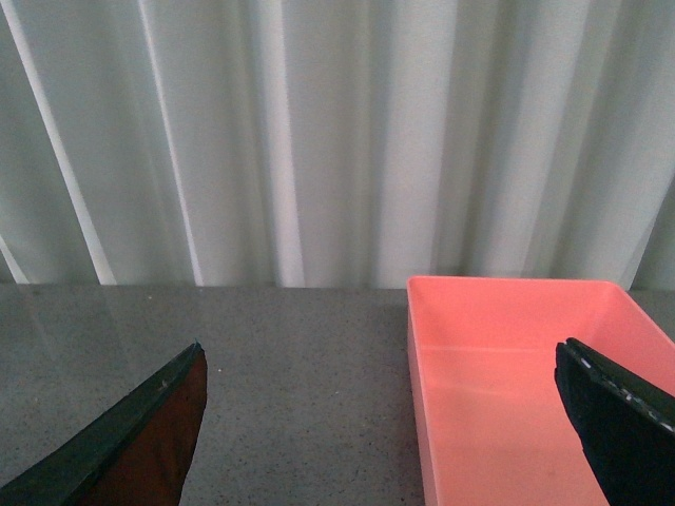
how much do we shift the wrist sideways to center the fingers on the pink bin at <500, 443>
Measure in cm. right by 15.3 cm
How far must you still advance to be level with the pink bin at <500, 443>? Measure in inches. 7.6 in
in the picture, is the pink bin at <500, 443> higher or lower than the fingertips lower
